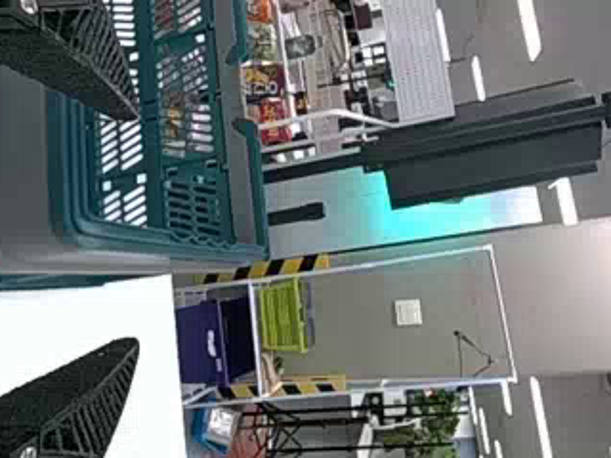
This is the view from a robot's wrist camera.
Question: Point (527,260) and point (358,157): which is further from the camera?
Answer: point (527,260)

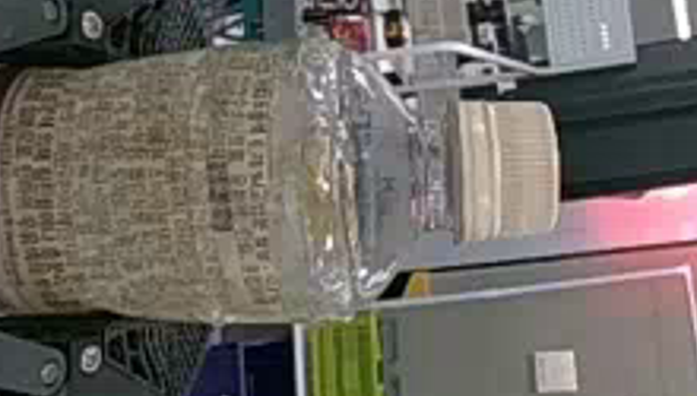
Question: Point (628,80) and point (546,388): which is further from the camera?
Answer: point (546,388)

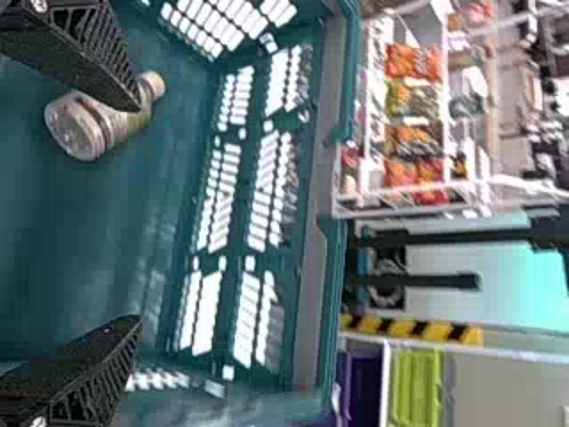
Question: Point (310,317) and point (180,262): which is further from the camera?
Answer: point (180,262)

